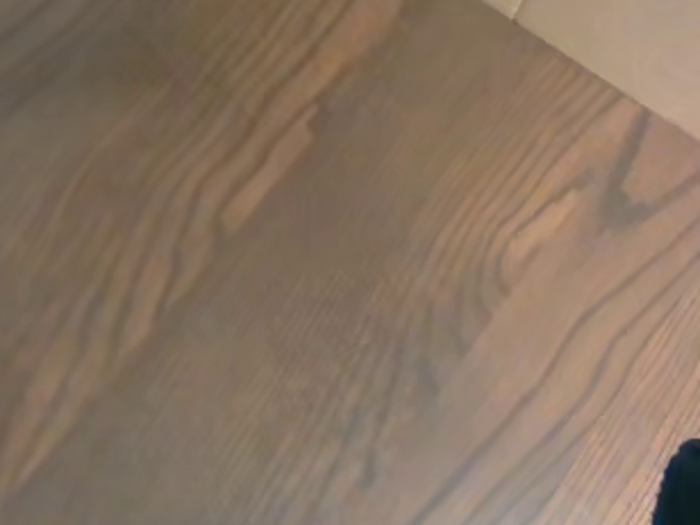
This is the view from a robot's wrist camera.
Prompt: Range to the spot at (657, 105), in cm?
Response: About 58.7 cm.

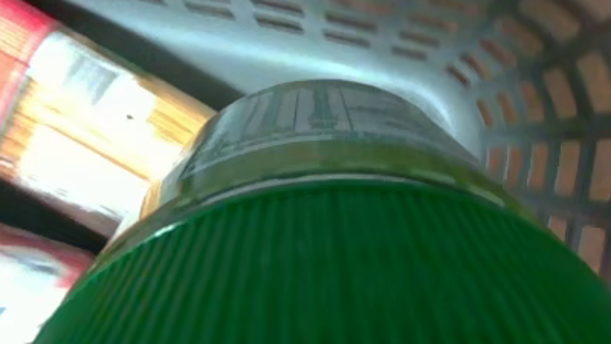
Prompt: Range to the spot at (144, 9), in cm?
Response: About 26.1 cm.

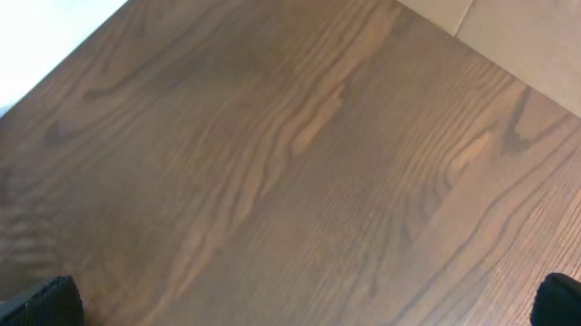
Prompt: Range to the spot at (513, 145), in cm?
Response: About 52.4 cm.

